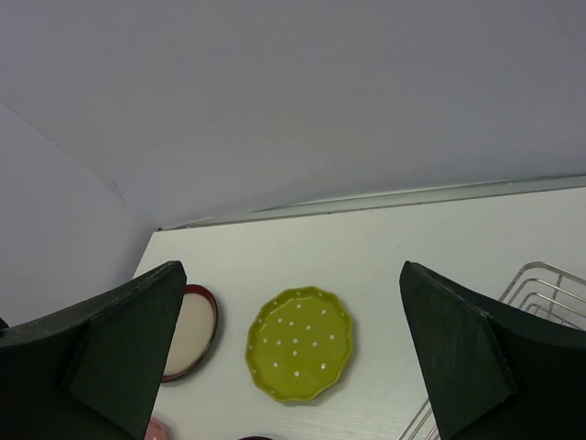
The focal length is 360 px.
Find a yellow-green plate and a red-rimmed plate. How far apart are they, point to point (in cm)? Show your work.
Yellow-green plate: pixel (299, 355), depth ≈ 59.9 cm
Red-rimmed plate: pixel (190, 332), depth ≈ 72.3 cm
Gap in the image plane ≈ 21.6 cm
Depth gap = 72.3 - 59.9 = 12.4 cm
Total distance = sqrt(gap in the image plane^2 + depth gap^2) = sqrt(21.6^2 + 12.4^2) = 24.9 cm
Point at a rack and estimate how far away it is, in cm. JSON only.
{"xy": [548, 284], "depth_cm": 48.7}
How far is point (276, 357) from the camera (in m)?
0.615
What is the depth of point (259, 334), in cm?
65.3
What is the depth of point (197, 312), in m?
0.747
